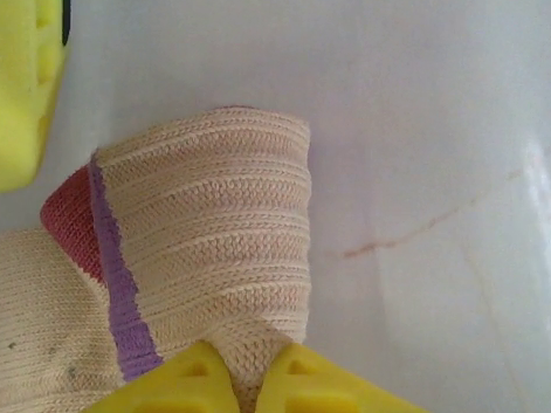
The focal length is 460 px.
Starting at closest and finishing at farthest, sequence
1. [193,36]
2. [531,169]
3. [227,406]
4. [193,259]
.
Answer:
1. [227,406]
2. [193,259]
3. [531,169]
4. [193,36]

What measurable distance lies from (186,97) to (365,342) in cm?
8.8

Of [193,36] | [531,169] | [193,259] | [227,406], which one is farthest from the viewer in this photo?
[193,36]

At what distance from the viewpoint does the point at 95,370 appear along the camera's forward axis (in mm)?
109

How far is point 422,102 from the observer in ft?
0.434

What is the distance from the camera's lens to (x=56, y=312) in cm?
11.4

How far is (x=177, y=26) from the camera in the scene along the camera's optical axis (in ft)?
0.494

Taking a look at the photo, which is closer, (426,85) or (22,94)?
(22,94)

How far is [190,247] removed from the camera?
88 mm

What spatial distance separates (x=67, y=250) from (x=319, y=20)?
0.101 metres

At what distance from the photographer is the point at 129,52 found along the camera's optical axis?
15.0 cm

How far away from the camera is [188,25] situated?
15.0 cm

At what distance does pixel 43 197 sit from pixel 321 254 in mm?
88

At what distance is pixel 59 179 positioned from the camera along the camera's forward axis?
0.141 metres

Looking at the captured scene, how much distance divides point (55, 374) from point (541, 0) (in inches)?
6.57

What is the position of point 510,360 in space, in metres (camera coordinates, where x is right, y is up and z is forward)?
(0.055, -0.036, 0.112)

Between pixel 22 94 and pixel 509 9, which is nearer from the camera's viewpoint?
pixel 22 94

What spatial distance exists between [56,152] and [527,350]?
14.3 cm

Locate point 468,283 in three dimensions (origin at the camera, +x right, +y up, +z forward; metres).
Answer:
(0.048, -0.019, 0.118)

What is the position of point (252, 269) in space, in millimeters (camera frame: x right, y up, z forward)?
(-4, -12, 86)

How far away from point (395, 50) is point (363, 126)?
2.6 cm

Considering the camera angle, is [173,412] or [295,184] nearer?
[173,412]

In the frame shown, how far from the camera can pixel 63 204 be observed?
107 millimetres
